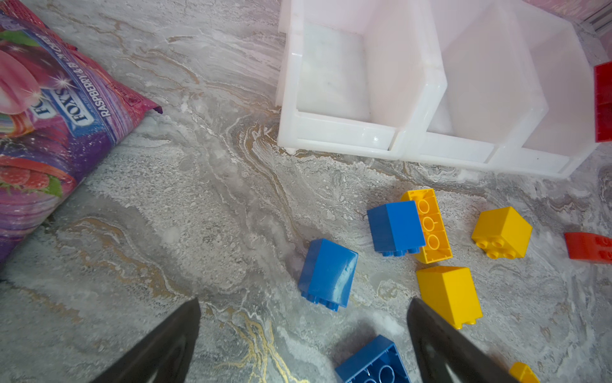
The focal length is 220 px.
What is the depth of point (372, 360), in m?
0.162
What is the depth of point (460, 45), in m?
0.277
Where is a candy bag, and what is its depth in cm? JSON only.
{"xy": [69, 112], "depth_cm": 14.3}
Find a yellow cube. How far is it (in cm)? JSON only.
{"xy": [502, 232], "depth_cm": 21.6}
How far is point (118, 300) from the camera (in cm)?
14.8
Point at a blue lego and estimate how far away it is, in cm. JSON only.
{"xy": [328, 272], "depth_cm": 16.1}
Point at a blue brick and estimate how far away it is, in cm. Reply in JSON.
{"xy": [375, 366], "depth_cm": 16.6}
